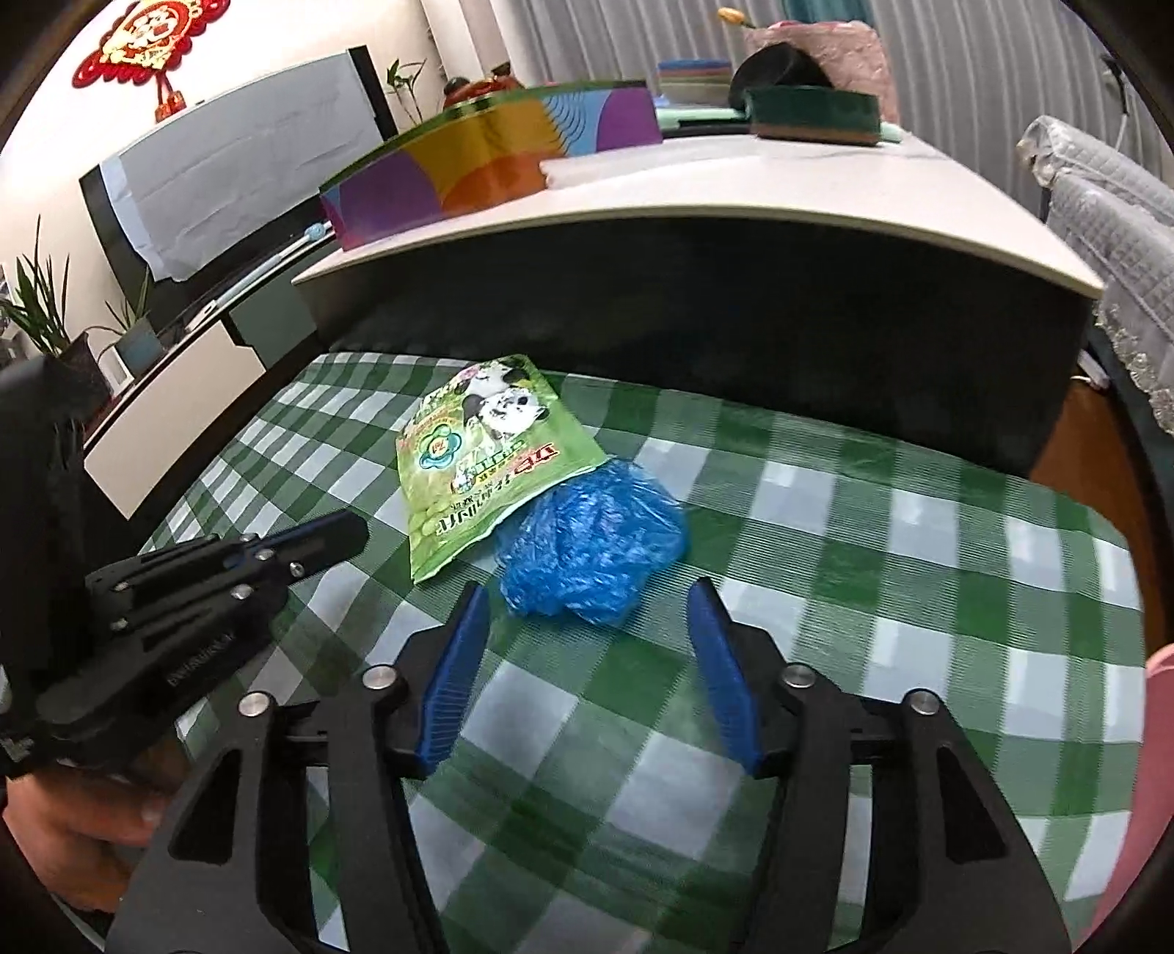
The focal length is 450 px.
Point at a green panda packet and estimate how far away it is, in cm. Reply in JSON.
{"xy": [491, 439], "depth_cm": 21.3}
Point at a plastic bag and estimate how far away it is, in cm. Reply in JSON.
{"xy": [585, 548], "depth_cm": 15.4}
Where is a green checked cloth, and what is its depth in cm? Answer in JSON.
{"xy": [588, 816], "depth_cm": 10.7}
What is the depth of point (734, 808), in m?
0.098
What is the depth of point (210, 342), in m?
0.843
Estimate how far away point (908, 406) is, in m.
0.151
